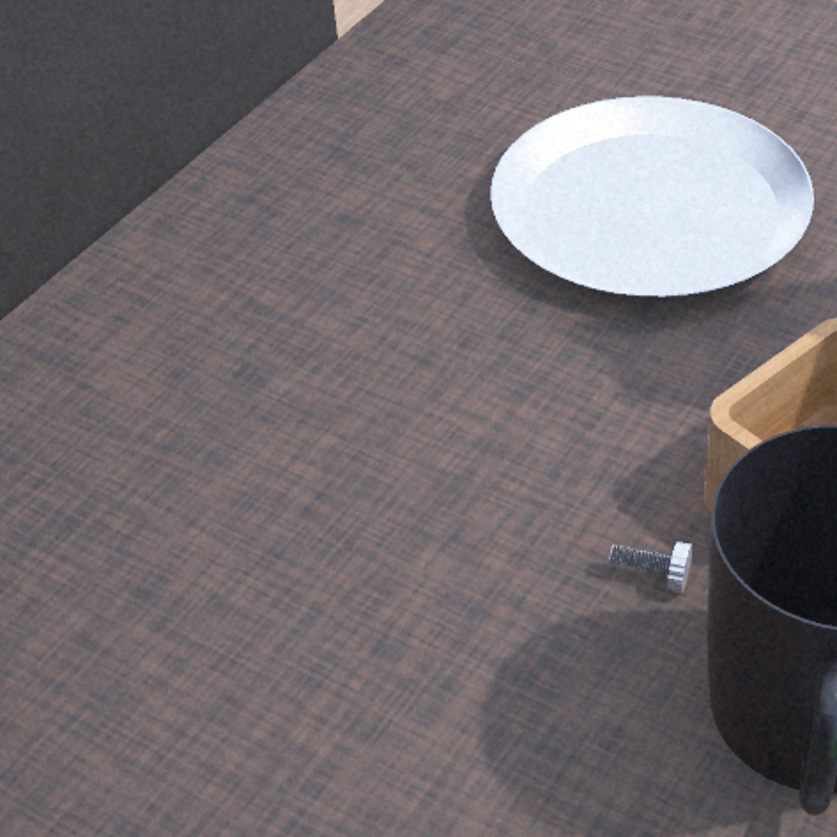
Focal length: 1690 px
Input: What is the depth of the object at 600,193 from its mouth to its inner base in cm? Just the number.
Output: 1.2
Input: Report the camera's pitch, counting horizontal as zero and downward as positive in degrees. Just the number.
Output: 45
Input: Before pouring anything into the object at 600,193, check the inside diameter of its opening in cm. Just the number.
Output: 15.2
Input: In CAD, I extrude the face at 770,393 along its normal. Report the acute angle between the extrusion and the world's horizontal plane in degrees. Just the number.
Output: 0
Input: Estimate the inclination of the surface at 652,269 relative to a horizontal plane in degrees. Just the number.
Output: 0
